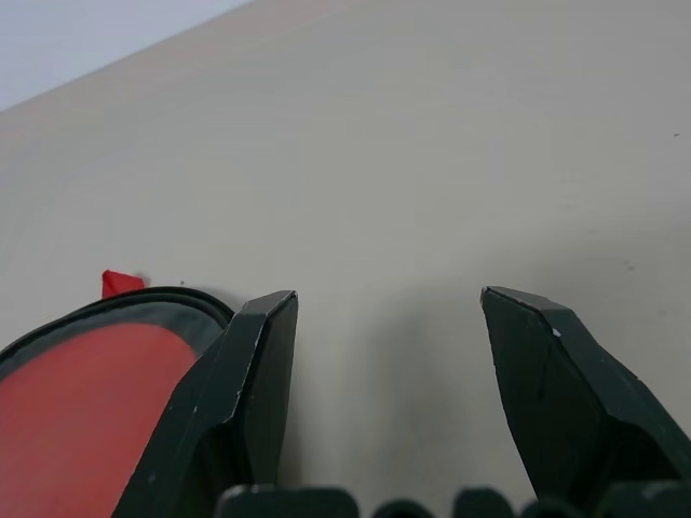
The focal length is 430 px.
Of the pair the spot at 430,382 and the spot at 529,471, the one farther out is the spot at 430,382.
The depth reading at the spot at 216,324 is 0.16 m.
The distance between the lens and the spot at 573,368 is 0.07 m.
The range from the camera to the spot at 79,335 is 0.18 m.
